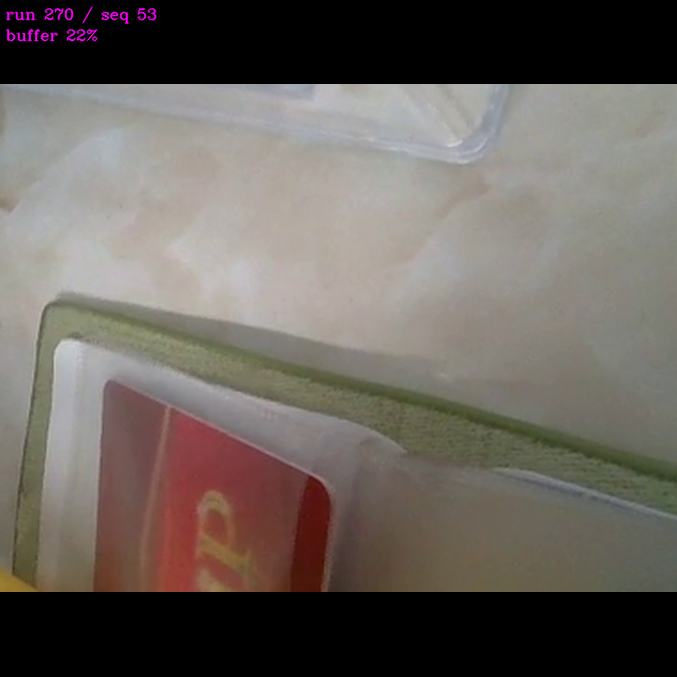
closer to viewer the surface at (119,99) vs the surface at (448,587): surface at (448,587)
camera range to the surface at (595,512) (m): 0.082
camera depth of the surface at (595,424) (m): 0.084
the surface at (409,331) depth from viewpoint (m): 0.095
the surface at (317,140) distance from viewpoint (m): 0.101
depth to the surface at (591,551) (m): 0.082
